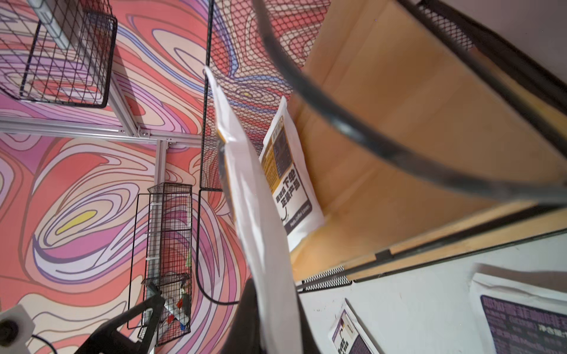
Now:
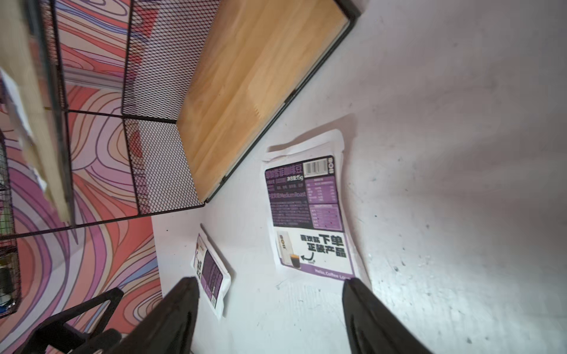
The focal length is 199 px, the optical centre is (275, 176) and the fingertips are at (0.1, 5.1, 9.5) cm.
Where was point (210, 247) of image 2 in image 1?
[363, 333]
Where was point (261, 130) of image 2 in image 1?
[472, 247]
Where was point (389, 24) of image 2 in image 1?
out of view
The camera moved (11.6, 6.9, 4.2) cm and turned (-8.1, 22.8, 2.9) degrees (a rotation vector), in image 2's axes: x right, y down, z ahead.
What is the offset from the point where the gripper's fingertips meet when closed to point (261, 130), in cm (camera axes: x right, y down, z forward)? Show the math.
Match in image 1: (472, 247)
Lens distortion: small
Corrected for the turn = (472, 247) rotated by (8.1, -22.8, -2.9) degrees = (353, 198)
Parallax in x = 353 - 261 = 92 px
Pixels from centre = 353 - 275 = 78 px
Depth = (focal length * move right - pixels from centre * move ahead) / parallax = (199 * 11.6 - 78 * 4.2) / 92 = (2308.4 - 327.6) / 92 = 1980.8 / 92 = 21.5 cm
Right of the camera: about -1.5 cm
Down from the camera: about -4.7 cm
From the fingertips = (right, down, depth) - fingertips = (-1.5, -4.7, 21.5) - (0.1, 5.1, 9.5) = (-1.6, -9.8, 12.0) cm
Would the fingertips close on that exact spot? no
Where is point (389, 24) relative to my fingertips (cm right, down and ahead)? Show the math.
Match in image 1: out of view, so can't triangulate
Estimated depth: about 13.1 cm
Right of the camera: about 7.6 cm
Down from the camera: about -9.4 cm
From the fingertips = (right, down, depth) - fingertips = (7.6, -9.4, 13.1) - (0.1, 5.1, 9.5) = (7.5, -14.5, 3.6) cm
Would the fingertips close on that exact spot? no
